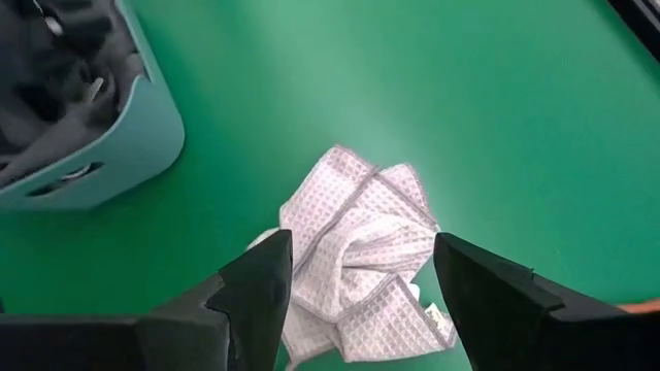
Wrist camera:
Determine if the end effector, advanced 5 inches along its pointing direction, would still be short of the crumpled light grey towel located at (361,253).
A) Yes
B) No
A

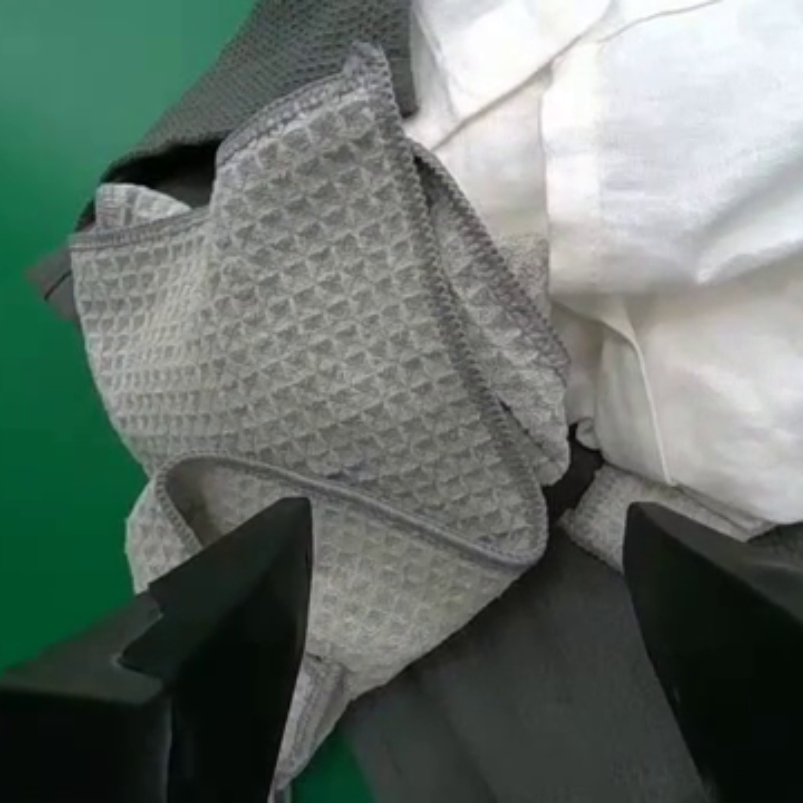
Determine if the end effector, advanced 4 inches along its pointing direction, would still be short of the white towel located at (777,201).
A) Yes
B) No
B

